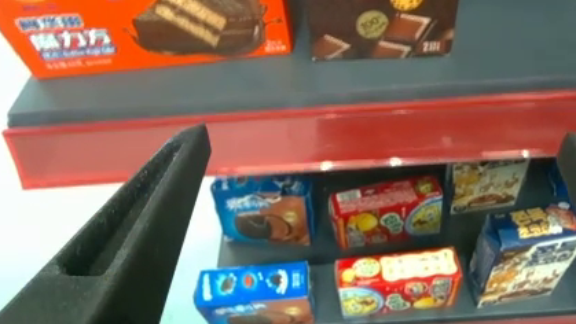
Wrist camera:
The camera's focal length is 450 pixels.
**Question:** What's the z-distance of the spot at pixel x=76, y=137 from the camera? Use millimetres. Format: JSON
**Answer:** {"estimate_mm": 277}

**Question:** What's the z-distance of the spot at pixel x=495, y=87 from the camera? Use millimetres. Format: JSON
**Answer:** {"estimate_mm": 259}

**Question:** What's the z-distance of the spot at pixel x=88, y=297 from the camera? Use millimetres. Format: JSON
**Answer:** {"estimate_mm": 79}

**Question:** What's the z-distance of the spot at pixel x=127, y=310 from the camera? Use millimetres. Format: JSON
**Answer:** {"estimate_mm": 86}

**Question:** What's the z-distance of the spot at pixel x=195, y=106 from the camera? Use millimetres. Format: JSON
**Answer:** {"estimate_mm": 274}

**Question:** What's the z-distance of the spot at pixel x=73, y=320 from the camera? Use millimetres. Format: JSON
**Answer:** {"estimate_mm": 75}

**Question:** How far are the spot at pixel x=127, y=310 and the spot at pixel x=88, y=297 from each other? Use millimetres. Format: JSON
**Answer:** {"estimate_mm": 9}

